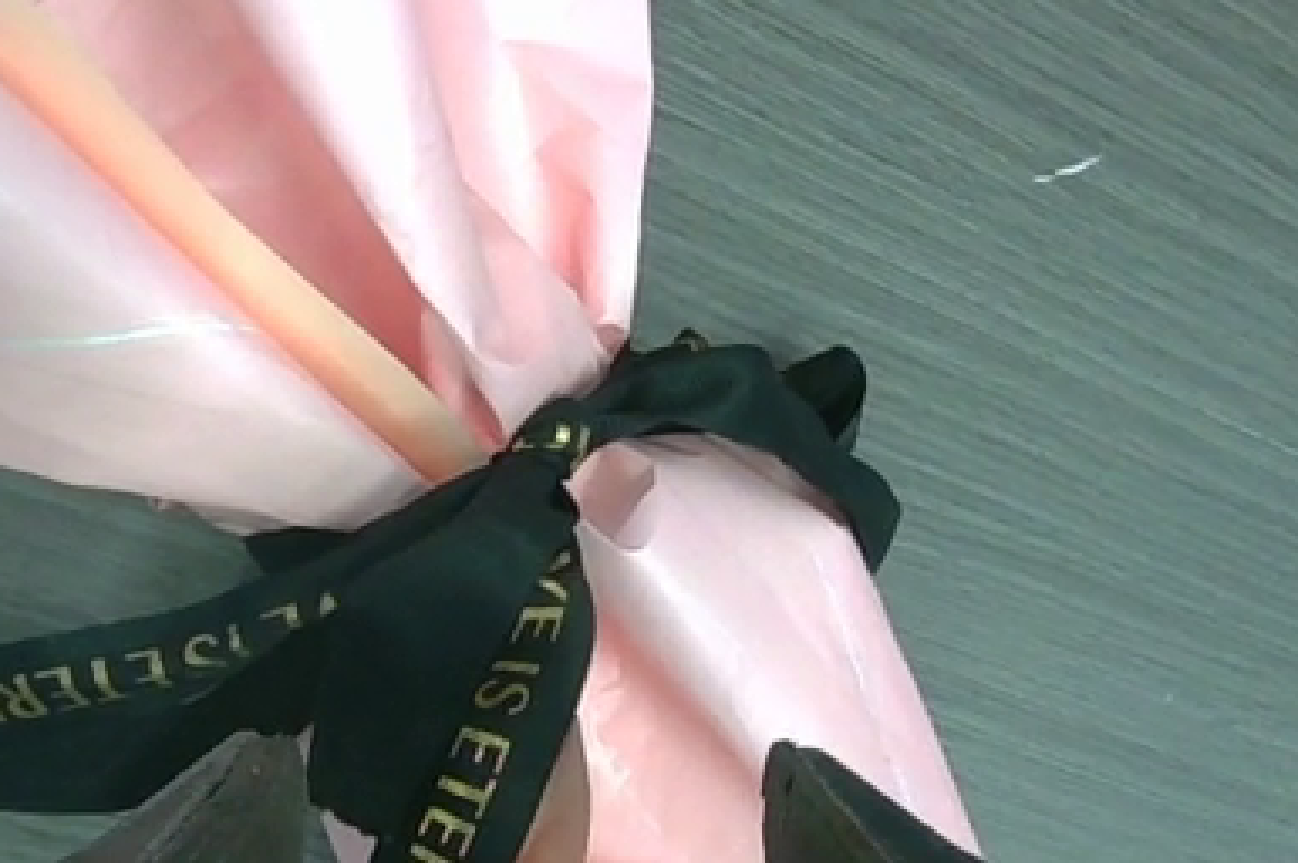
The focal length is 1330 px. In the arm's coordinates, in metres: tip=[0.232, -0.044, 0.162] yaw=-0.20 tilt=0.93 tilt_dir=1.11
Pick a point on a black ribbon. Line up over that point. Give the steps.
Black ribbon: at (426, 642)
Where the gripper would land: (386, 725)
Error right in the image ≈ 0.004 m
Error up in the image ≈ 0.014 m
Image right, in the arm's axes = (cos(yaw), sin(yaw)) = (cos(-0.20), sin(-0.20)) = (0.980, -0.199)
Image up, in the arm's axes = (-sin(yaw), cos(yaw)) = (0.199, 0.980)
Move = error right × image right + error up × image up = 0.004 × (0.980, -0.199) + 0.014 × (0.199, 0.980) = (0.007, 0.013) m
Target = tip + move = (0.232, -0.044) + (0.007, 0.013) = (0.239, -0.031) m
Length of the move = √(0.007² + 0.013²) = 0.015 m
Lined up before the move (within 0.02 m)? 0.015 < 0.02, so yes
